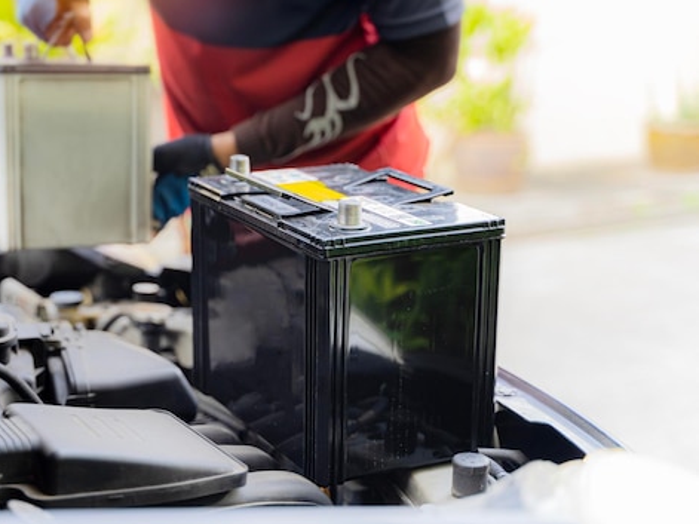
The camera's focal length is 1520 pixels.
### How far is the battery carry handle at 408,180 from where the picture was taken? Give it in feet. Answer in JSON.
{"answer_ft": 5.0}

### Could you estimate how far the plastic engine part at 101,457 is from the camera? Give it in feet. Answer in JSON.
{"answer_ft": 4.1}

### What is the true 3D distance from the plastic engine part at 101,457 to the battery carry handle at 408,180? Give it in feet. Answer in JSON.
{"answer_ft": 1.5}

